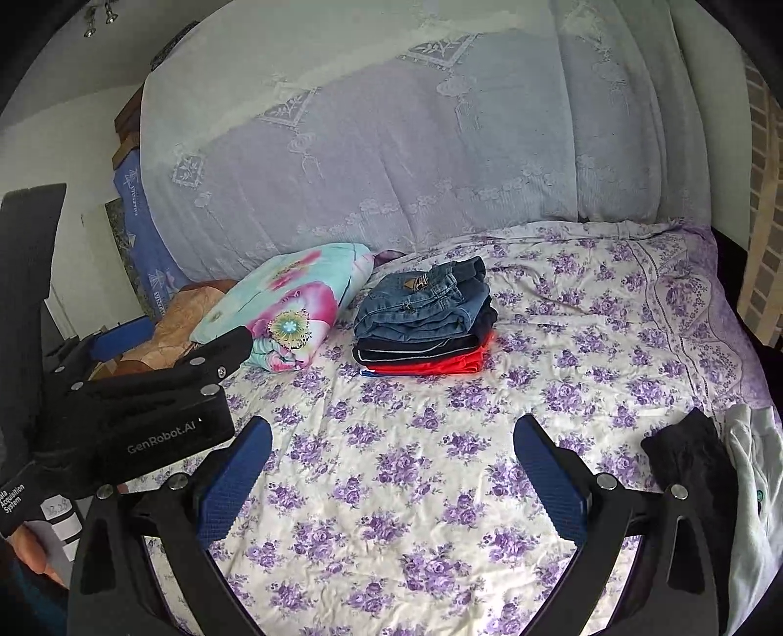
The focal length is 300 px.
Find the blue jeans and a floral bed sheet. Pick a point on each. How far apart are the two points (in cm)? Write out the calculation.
Blue jeans: at (436, 303), depth: about 50.0 cm
Floral bed sheet: at (392, 513), depth: about 34.5 cm
Offset in the image plane: about 29.5 cm
Depth offset = 50.0 - 34.5 = 15.5 cm
Straight-line distance = sqrt(offset in the image plane^2 + depth offset^2) = sqrt(29.5^2 + 15.5^2) = 33.3 cm
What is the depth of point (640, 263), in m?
0.490
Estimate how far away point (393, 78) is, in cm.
54.9
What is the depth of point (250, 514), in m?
0.363
